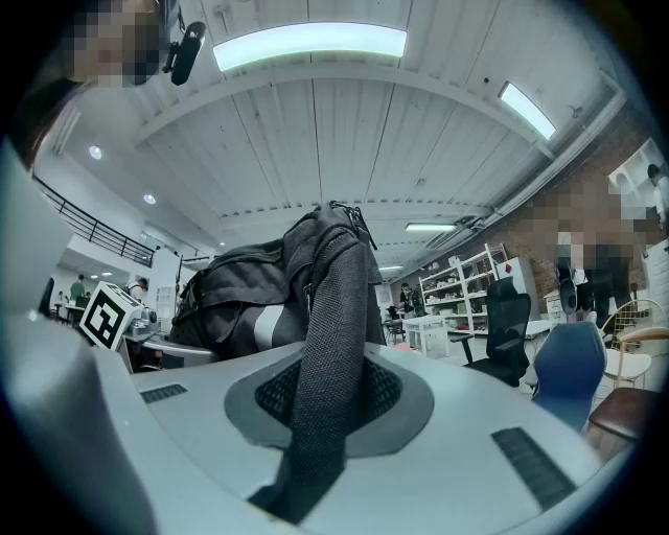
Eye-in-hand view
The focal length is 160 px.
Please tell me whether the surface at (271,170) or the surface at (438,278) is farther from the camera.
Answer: The surface at (438,278)
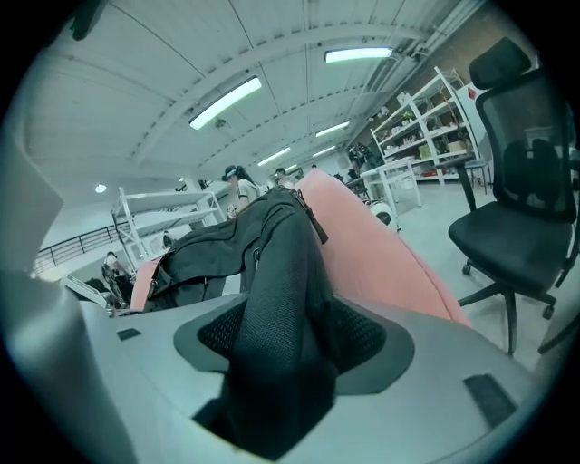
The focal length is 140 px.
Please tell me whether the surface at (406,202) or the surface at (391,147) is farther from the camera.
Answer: The surface at (391,147)
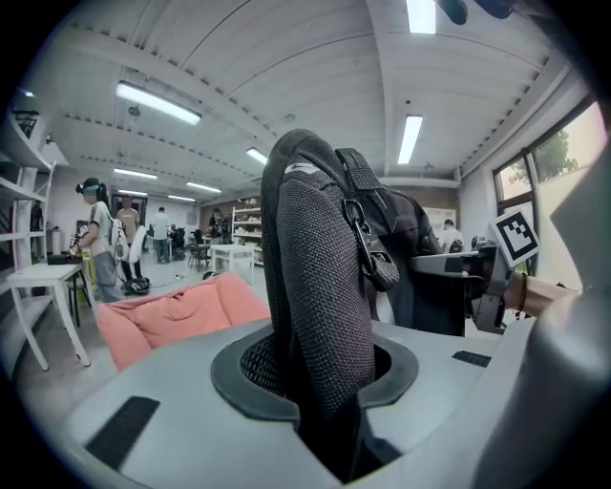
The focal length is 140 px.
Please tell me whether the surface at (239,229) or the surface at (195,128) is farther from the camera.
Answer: The surface at (239,229)
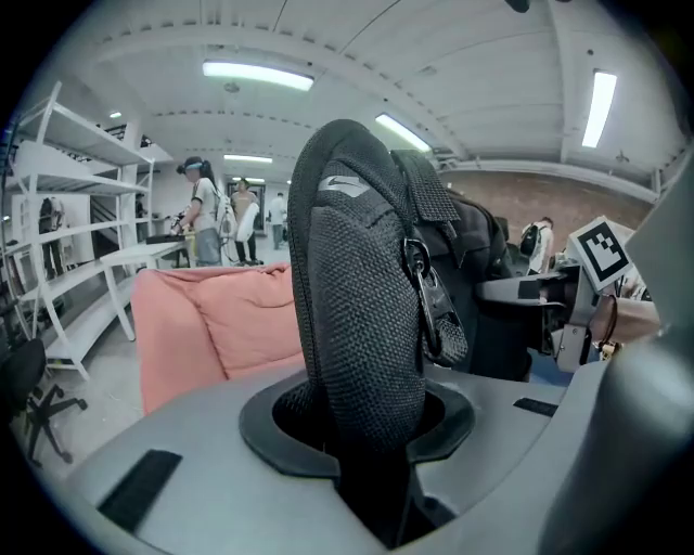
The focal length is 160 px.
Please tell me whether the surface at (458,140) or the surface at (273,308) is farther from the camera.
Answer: The surface at (458,140)
